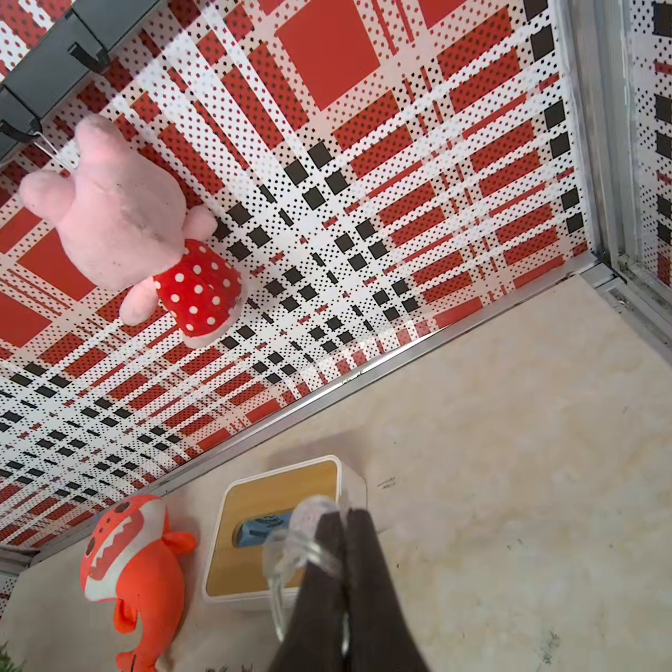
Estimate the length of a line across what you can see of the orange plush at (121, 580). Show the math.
Physical size ≈ 14.5 cm
Edges: (81, 572), (184, 593)
Size in the image = sqrt((184 - 81)^2 + (593 - 572)^2) = 105 px
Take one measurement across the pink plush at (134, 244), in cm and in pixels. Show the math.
Physical size ≈ 10.9 cm
Edges: (95, 284), (183, 196)
Size in the image = sqrt((183 - 95)^2 + (284 - 196)^2) = 124 px
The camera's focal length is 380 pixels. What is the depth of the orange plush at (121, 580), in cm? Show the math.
Depth = focal length * physical size / size in the image = 380 * 14.5 / 105 = 52.5 cm
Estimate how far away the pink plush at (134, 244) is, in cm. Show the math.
Depth = focal length * physical size / size in the image = 380 * 10.9 / 124 = 33.4 cm
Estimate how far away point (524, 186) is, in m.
0.444
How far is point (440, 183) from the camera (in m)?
0.435
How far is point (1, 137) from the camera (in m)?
0.308
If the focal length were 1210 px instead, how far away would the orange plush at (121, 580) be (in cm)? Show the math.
Depth = focal length * physical size / size in the image = 1210 * 14.5 / 105 = 167.1 cm
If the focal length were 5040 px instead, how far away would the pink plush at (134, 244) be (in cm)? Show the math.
Depth = focal length * physical size / size in the image = 5040 * 10.9 / 124 = 443.0 cm
